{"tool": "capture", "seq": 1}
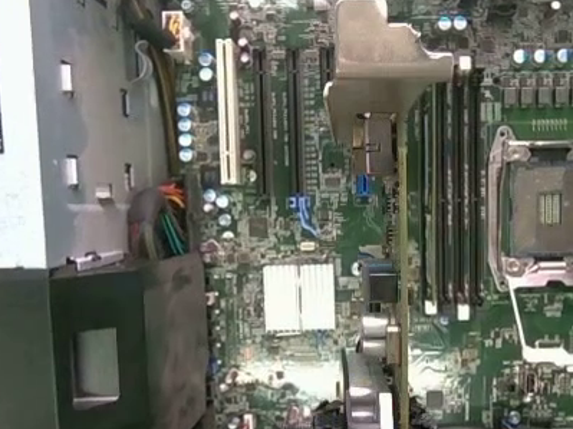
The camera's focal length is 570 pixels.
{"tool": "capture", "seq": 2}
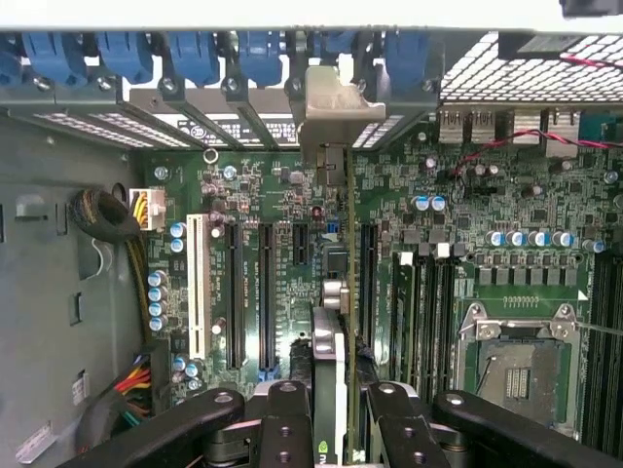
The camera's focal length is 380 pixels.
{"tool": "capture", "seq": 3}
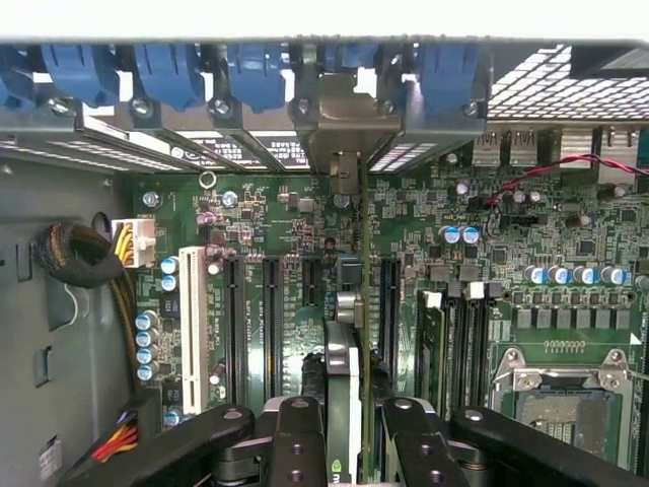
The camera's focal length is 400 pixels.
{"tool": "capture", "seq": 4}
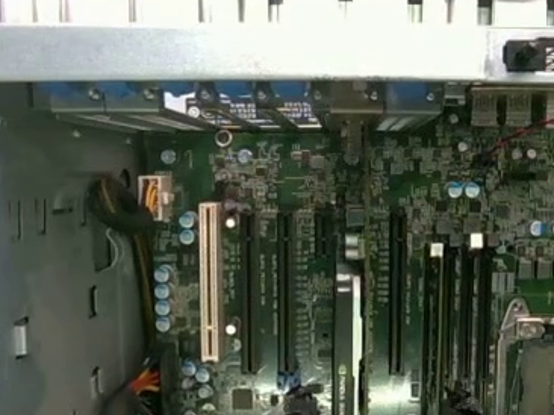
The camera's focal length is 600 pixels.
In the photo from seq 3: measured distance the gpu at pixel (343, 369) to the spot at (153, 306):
12.8 cm
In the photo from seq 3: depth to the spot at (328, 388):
12.7 cm
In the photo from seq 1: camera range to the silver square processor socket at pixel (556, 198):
33.7 cm
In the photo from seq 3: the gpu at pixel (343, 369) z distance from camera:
12.8 cm
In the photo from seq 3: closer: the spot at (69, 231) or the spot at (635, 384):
The spot at (69, 231)
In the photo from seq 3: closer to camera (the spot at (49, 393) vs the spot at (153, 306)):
The spot at (49, 393)
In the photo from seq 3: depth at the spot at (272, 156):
16.1 cm
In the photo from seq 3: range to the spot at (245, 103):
9.1 cm
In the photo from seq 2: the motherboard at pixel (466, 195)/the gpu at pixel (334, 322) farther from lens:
The motherboard
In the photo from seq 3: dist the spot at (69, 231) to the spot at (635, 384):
28.7 cm
